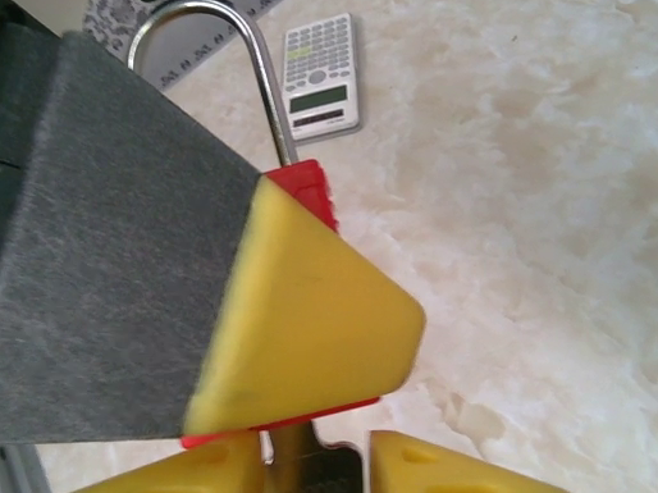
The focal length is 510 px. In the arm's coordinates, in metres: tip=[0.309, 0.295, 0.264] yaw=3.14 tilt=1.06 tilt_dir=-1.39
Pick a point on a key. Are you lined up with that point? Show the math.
Key: pixel (311, 484)
Going straight down, the gripper lands at: (316, 455)
Gap right in the picture ≈ -0.002 m
Gap up in the picture ≈ -0.004 m
Picture right, in the arm's axes = (cos(yaw), sin(yaw)) = (cos(3.14), sin(3.14)) = (-1.000, 0.002)
Picture up, in the arm's axes = (-sin(yaw), cos(yaw)) = (-0.002, -1.000)
Move = gap right × picture right + gap up × picture up = -0.002 × (-1.000, 0.002) + (-0.004) × (-0.002, -1.000) = (0.002, 0.004) m
New position = tip + move = (0.309, 0.295) + (0.002, 0.004) = (0.311, 0.299) m
Distance to move = √(0.002² + 0.004²) = 0.004 m
Lined up (within 0.02 m)? 0.004 < 0.02, so yes
